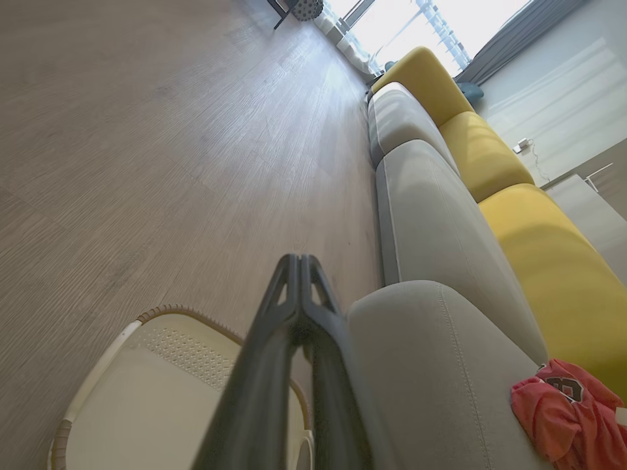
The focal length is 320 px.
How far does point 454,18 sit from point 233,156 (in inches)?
142.04

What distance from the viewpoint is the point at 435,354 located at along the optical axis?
0.543m

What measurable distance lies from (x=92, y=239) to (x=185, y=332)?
25.2cm

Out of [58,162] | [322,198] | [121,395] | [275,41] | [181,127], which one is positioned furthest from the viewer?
[275,41]

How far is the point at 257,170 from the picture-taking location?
1.008 meters

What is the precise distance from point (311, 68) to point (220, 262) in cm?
191.4

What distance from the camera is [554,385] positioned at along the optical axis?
1.724ft

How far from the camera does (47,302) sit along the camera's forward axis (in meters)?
0.434

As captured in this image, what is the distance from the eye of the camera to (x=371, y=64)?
3496 millimetres

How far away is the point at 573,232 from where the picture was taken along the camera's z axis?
1.432 metres

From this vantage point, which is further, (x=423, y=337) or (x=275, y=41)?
(x=275, y=41)

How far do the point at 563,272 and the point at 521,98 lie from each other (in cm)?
225.6

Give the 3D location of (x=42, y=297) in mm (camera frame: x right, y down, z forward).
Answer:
(-378, 87, 433)

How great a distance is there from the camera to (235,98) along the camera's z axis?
1157 mm

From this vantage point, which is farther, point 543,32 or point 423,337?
point 543,32

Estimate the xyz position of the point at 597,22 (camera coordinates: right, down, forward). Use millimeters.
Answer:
(2649, -1978, 2820)

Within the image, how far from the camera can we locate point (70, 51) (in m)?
0.699

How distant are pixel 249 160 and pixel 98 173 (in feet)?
1.542

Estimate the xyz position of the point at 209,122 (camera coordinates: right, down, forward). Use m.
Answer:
(-0.314, -0.341, 0.955)

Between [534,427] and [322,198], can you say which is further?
[322,198]

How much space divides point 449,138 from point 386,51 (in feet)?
5.368

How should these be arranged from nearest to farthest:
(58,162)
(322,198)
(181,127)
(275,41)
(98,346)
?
1. (98,346)
2. (58,162)
3. (181,127)
4. (322,198)
5. (275,41)

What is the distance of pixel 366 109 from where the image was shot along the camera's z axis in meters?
2.752
